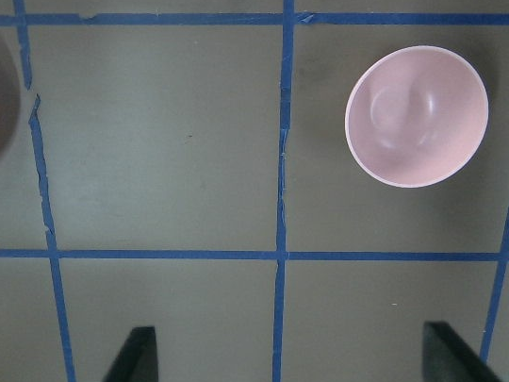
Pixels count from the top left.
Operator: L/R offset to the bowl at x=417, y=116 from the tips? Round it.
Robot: right: 0.14 m
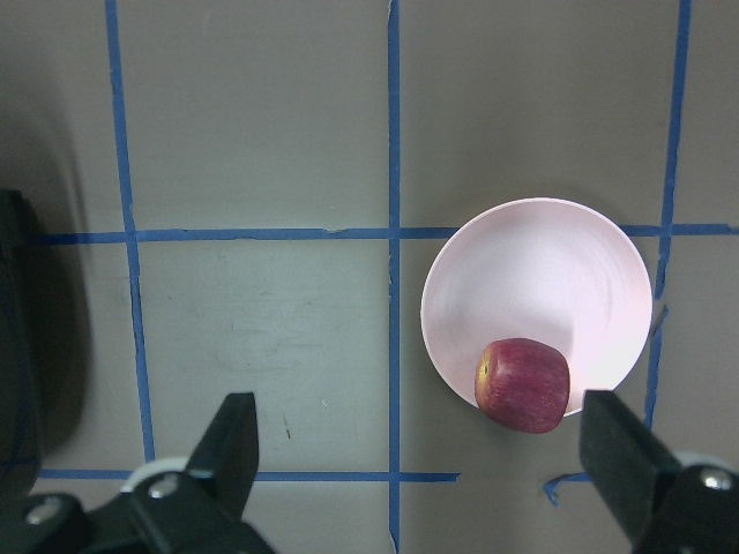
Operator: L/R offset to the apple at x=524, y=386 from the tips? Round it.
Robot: right: 0.10 m
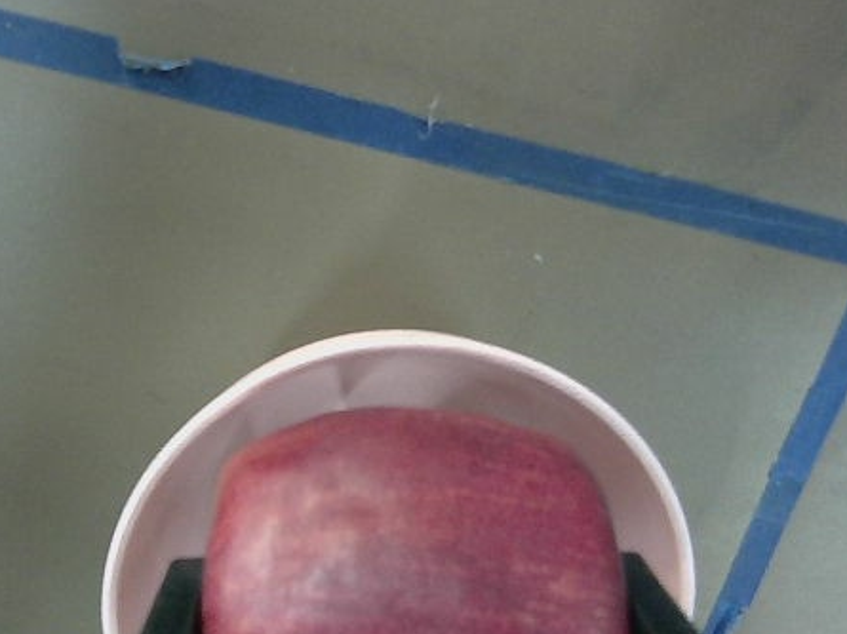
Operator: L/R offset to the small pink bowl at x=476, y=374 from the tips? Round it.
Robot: right: 0.02 m
